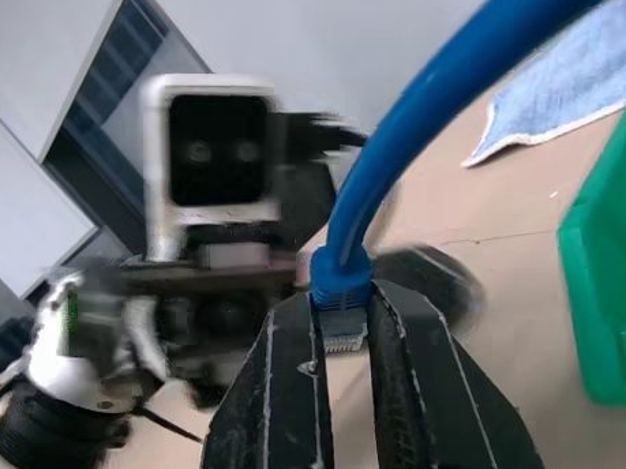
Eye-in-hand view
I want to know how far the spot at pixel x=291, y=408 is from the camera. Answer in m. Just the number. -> 0.063
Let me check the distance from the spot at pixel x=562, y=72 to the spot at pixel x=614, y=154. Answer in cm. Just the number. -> 33.3
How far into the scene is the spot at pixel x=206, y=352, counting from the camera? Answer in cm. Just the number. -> 17.2
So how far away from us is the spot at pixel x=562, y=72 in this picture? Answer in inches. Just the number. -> 19.9
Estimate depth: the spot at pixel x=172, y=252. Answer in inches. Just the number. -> 7.3
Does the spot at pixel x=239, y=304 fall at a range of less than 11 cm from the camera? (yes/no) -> no
